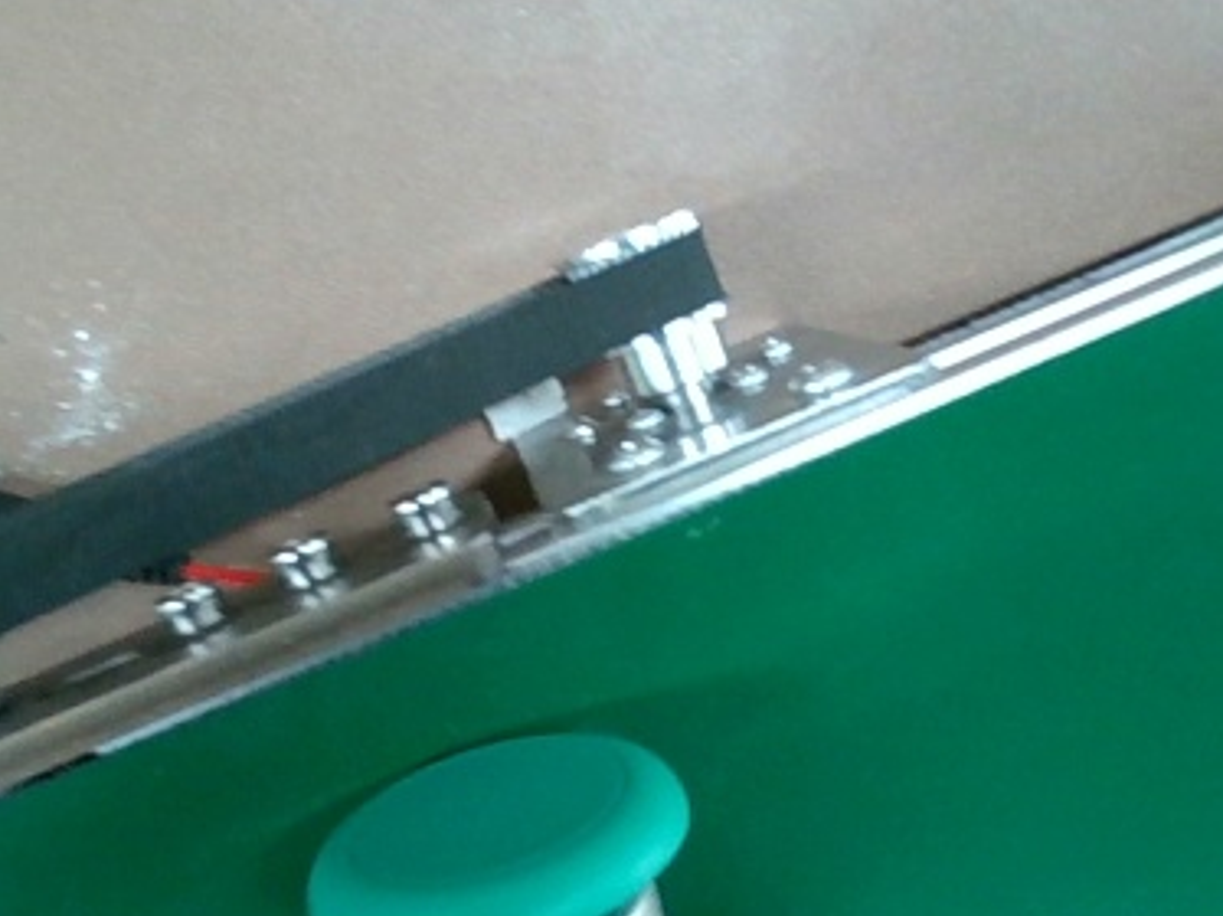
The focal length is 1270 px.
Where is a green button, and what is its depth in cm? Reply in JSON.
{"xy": [515, 845], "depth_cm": 13.0}
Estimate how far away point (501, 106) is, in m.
0.191
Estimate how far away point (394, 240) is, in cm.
19.3
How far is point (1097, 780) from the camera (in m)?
0.166
